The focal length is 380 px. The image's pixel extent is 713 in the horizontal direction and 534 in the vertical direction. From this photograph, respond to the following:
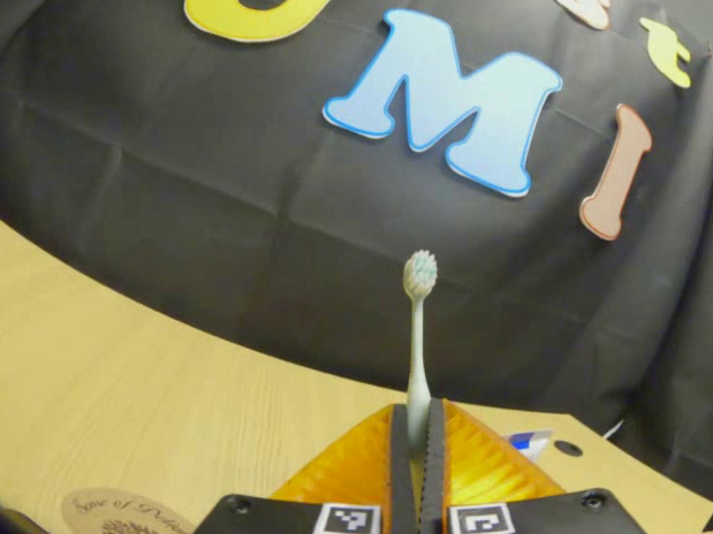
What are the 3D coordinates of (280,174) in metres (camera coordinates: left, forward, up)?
(0.130, 0.586, 0.171)

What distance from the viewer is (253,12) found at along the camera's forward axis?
51.6 centimetres

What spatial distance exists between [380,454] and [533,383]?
76.6cm

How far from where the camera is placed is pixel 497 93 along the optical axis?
1.970ft

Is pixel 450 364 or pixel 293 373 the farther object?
pixel 450 364

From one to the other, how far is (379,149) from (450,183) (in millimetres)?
147

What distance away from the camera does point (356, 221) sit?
2.022 feet

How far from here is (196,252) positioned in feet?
1.921

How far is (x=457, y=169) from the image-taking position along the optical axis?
619 millimetres

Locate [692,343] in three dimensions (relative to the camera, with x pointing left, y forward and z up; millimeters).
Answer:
(-813, 611, -249)

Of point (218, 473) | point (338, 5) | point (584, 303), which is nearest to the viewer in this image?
point (218, 473)

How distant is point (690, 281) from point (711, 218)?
0.216 metres

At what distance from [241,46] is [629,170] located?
87.0 cm

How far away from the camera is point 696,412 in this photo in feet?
1.761

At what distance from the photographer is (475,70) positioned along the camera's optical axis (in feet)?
1.942

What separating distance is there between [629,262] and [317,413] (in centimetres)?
77.6

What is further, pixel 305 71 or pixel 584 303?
pixel 584 303

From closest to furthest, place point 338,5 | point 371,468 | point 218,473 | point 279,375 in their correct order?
point 371,468 → point 218,473 → point 279,375 → point 338,5

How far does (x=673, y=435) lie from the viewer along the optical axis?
553 millimetres

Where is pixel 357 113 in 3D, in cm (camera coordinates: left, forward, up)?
(0.6, 58.4, 29.8)

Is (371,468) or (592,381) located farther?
(592,381)

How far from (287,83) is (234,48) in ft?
0.447

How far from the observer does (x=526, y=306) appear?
678mm
